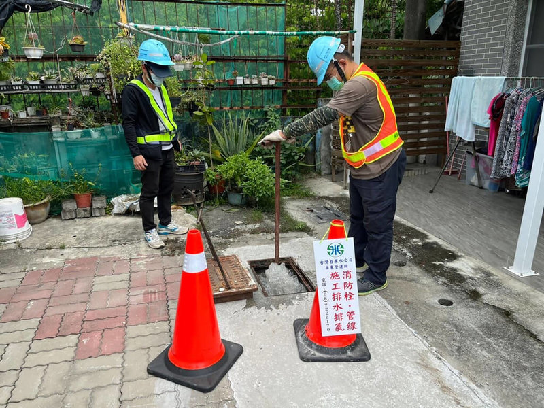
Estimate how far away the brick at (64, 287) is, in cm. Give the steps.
Opposite edges: (53, 296), (75, 280)
Physical size ~ 23.3 cm
Size in the image = sqrt((75 - 53)**2 + (296 - 280)**2) = 27 px
Focal length ~ 410 px
Depth = focal length * physical size / size in the image = 410 * 23.3 / 27 = 353.8 cm
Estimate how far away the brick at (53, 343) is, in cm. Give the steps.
Opposite edges: (30, 346), (77, 340)
Physical size ~ 32.3 cm
Size in the image = sqrt((77 - 30)**2 + (346 - 340)**2) = 47 px
Depth = focal length * physical size / size in the image = 410 * 32.3 / 47 = 281.8 cm
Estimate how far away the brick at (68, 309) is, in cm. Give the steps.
Opposite edges: (45, 311), (86, 306)
Physical size ~ 32.5 cm
Size in the image = sqrt((86 - 45)**2 + (311 - 306)**2) = 41 px
Depth = focal length * physical size / size in the image = 410 * 32.5 / 41 = 325.0 cm
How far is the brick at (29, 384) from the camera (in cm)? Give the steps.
Opposite edges: (34, 367), (22, 407)
Physical size ~ 25.2 cm
Size in the image = sqrt((34 - 22)**2 + (407 - 367)**2) = 42 px
Depth = focal length * physical size / size in the image = 410 * 25.2 / 42 = 246.0 cm
